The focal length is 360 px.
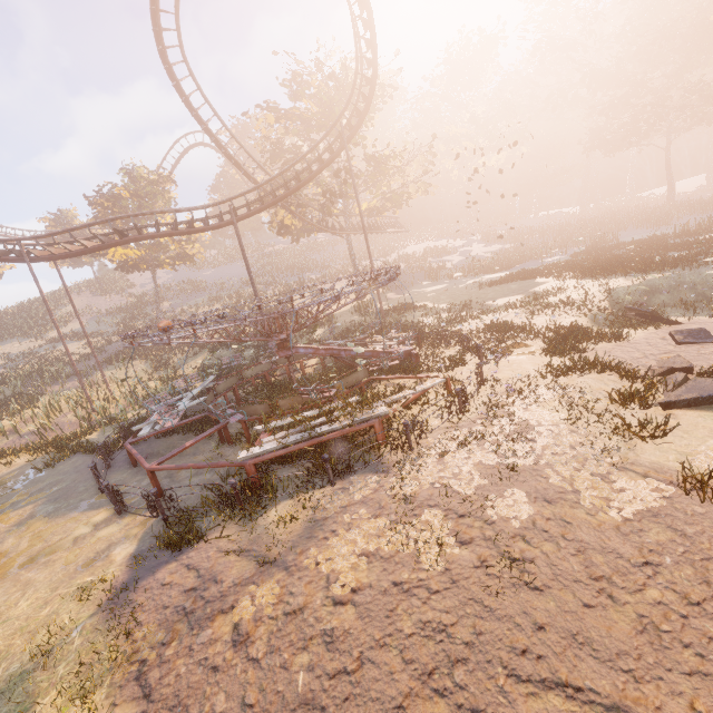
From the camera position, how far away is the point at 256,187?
67.7ft

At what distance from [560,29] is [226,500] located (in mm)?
84609

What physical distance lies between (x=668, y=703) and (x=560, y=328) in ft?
40.2

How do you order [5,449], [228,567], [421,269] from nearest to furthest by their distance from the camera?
[228,567]
[5,449]
[421,269]

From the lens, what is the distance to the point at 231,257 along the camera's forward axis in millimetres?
69312

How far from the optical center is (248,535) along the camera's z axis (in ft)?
22.2

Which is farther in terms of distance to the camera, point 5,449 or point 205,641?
point 5,449

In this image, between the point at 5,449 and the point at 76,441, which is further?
the point at 5,449

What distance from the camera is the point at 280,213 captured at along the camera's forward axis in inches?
1240

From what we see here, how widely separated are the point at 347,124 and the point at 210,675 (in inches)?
1011

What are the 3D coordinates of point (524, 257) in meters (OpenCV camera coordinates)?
(18.49, -10.87, 39.31)

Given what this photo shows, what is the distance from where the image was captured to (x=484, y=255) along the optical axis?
44.4 meters

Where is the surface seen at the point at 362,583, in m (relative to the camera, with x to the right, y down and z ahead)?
(0.09, 3.27, 5.14)

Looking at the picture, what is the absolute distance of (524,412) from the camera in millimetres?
8680

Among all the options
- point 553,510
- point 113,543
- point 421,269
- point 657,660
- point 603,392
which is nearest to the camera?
point 657,660

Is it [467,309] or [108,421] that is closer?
[108,421]

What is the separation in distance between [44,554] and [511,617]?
32.7 ft

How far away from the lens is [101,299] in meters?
53.8

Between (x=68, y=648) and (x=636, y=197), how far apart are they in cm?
10147

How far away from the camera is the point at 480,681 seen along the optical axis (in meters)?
3.80

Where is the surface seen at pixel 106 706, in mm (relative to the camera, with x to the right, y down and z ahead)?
(-3116, 4365, 4441)

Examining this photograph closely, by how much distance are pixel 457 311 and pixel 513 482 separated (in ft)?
56.3

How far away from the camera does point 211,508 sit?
305 inches
